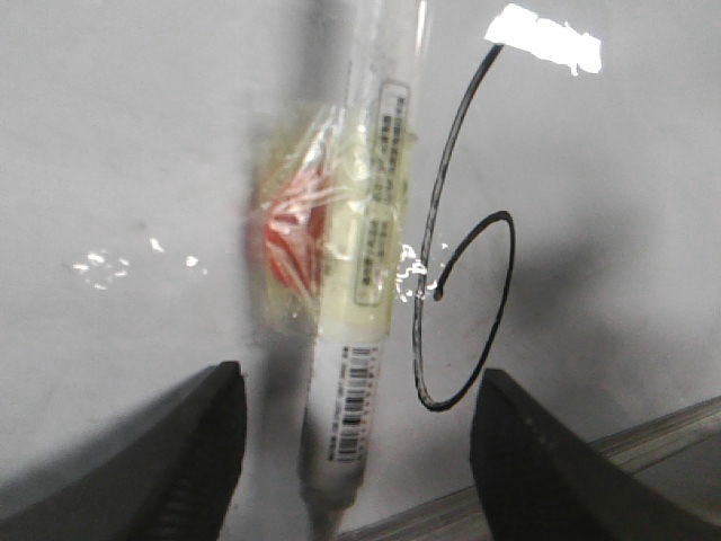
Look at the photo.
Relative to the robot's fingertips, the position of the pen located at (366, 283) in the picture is higher.
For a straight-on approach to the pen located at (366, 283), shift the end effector 0.2 centimeters right and 2.5 centimeters up.
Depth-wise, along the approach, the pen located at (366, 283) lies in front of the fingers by 0.7 centimeters.
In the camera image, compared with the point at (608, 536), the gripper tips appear higher.
